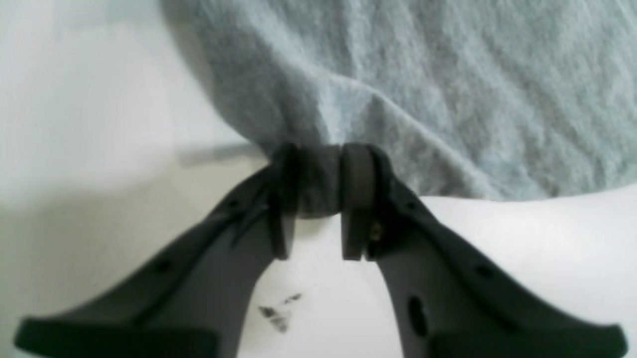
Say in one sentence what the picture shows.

The picture shows a black two-fingered gripper at the edge of a grey cloth lying on a pale surface.

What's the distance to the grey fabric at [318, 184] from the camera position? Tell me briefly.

Looks like 4.3 inches.

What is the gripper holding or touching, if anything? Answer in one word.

Fabric

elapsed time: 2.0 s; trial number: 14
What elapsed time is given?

The elapsed time given is 2.0 s.

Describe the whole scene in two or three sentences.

Two black gripper fingers reach in from the bottom of the view and meet at the edge of a piece of grey fabric. The fabric lies in soft folds across a pale, whitish surface. A small dark mark is visible on the surface between the fingers.

